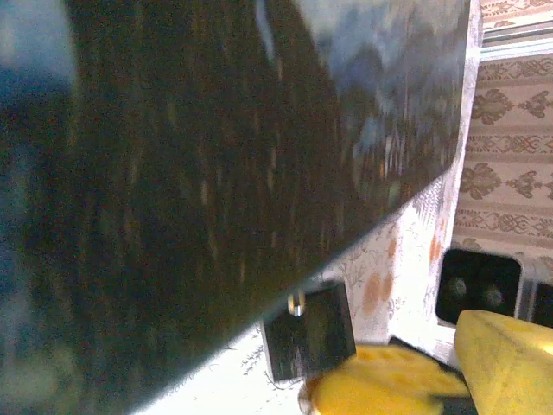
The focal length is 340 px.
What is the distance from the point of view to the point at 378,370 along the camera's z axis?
125 millimetres

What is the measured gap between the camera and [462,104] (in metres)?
0.51

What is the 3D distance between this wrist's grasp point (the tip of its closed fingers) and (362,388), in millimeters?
41

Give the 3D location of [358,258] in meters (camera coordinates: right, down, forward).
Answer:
(0.061, 0.039, 0.262)

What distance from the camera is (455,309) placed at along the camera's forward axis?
171 millimetres

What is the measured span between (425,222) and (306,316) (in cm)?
35.3

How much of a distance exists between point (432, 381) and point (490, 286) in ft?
0.20

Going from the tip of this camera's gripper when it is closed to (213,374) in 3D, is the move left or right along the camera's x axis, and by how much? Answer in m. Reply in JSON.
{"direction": "left", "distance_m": 0.031}

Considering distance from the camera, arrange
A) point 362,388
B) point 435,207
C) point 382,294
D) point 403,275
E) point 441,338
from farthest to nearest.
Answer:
point 441,338 → point 435,207 → point 403,275 → point 382,294 → point 362,388

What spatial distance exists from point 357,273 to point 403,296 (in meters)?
0.15

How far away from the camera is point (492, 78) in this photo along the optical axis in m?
0.63

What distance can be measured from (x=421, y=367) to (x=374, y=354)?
0.02 metres

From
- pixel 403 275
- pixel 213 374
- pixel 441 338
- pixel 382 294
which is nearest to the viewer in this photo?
pixel 213 374

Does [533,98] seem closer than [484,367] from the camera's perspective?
No

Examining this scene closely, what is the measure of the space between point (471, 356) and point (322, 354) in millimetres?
46

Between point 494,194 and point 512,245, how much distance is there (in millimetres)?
92

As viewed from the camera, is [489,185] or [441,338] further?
[489,185]

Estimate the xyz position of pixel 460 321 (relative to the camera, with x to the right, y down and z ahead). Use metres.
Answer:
(0.049, 0.031, 0.090)

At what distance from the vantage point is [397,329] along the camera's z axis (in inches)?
14.95

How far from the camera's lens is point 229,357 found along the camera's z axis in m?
0.15

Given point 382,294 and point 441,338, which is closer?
point 382,294

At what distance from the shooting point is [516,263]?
0.504 ft

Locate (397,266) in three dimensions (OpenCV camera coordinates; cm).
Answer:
(12.2, 6.1, 34.7)

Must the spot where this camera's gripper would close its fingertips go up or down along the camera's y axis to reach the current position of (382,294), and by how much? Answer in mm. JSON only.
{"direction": "down", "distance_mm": 48}

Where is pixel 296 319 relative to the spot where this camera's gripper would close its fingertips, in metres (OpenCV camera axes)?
(0.004, 0.003, 0.018)

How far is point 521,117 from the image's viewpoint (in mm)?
593

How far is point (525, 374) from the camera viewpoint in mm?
67
